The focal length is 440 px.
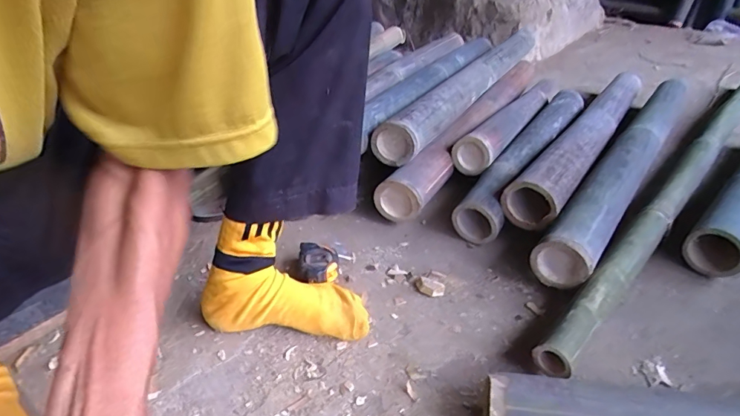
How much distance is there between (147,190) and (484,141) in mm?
602

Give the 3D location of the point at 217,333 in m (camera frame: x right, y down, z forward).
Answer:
(-0.195, 0.160, 0.563)

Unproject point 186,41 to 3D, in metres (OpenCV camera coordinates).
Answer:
(-0.098, -0.089, 0.234)

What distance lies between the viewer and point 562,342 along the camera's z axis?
470 millimetres

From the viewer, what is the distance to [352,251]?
0.70m

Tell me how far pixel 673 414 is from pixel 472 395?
0.600 ft

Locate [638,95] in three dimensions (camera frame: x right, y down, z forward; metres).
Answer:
(0.819, -0.343, 1.341)

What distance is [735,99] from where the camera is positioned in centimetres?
100.1

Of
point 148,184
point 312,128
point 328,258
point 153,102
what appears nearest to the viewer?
point 153,102

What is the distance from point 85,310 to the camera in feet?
0.86

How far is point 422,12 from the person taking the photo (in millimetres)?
1714

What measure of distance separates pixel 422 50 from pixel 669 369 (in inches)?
39.18

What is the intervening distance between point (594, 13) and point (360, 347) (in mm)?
2175

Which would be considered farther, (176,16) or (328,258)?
(328,258)

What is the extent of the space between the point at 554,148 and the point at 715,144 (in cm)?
36.4

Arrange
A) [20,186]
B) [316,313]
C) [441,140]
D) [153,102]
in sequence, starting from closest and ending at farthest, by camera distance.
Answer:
1. [153,102]
2. [20,186]
3. [316,313]
4. [441,140]

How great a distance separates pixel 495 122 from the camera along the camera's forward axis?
90.2 centimetres

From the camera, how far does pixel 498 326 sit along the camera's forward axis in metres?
0.56

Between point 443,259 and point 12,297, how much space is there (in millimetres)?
516

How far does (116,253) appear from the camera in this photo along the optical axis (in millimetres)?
279

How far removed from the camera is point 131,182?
304 millimetres

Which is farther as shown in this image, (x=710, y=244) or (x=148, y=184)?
(x=710, y=244)
